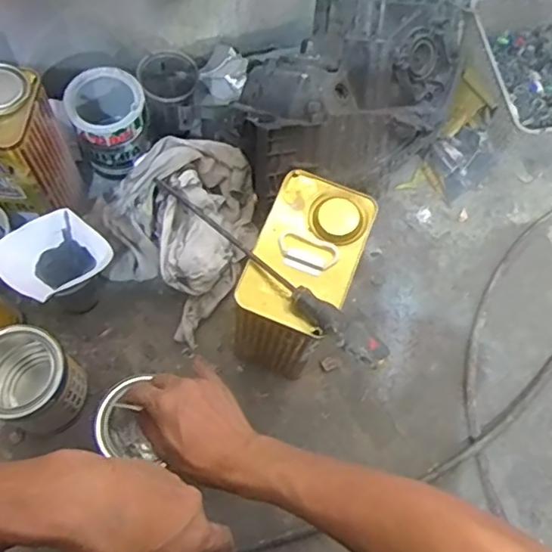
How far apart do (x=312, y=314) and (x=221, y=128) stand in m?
0.406

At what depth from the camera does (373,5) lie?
81.6 centimetres

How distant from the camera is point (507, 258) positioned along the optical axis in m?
0.879

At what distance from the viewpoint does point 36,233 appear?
0.692 meters

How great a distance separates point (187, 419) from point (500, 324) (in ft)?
1.774

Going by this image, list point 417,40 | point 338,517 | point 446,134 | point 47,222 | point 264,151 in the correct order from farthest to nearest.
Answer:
point 446,134, point 417,40, point 264,151, point 47,222, point 338,517

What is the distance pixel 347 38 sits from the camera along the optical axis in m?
0.835

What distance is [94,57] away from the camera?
88.1 cm

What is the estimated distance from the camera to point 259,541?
0.701 metres

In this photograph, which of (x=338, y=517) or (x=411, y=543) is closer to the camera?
(x=411, y=543)

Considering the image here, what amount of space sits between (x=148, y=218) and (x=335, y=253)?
30.8 cm

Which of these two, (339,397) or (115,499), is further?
(339,397)

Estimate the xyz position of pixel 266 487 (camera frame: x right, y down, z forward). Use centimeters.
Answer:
(-0.7, 16.3, 44.6)

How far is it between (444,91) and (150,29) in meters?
0.465

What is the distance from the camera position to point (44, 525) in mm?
323

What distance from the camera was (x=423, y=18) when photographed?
861mm

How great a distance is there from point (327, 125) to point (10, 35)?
0.455m

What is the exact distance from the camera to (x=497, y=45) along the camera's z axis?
100.9cm

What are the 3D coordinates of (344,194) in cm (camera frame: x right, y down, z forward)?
(7.3, -8.7, 62.0)

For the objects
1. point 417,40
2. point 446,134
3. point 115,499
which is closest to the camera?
point 115,499

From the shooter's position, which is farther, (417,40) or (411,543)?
(417,40)

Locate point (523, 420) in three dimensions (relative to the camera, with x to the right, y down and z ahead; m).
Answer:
(0.340, 0.199, 0.794)

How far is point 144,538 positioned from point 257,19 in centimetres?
85.2
